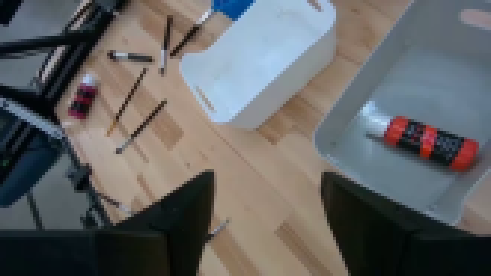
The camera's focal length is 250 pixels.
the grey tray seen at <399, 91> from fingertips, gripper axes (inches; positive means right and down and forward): (+7.0, -0.1, +8.3)
